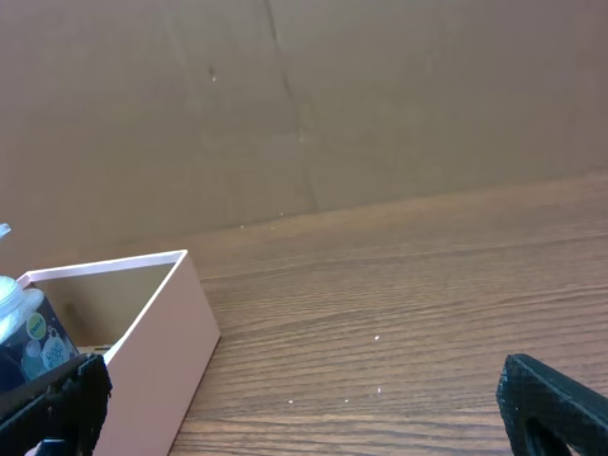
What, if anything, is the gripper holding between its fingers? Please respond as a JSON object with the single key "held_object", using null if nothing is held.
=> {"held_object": null}
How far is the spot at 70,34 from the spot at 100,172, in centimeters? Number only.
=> 20.6
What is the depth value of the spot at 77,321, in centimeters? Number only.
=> 44.0
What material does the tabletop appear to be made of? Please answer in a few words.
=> Wood, or a wood-look material
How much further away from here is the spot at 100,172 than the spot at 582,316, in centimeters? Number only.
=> 32.5
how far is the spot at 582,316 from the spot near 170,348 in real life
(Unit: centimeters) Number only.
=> 33.5
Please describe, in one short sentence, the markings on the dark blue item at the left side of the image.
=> It bears light-coloured and green rounded markings on a dark blue background.
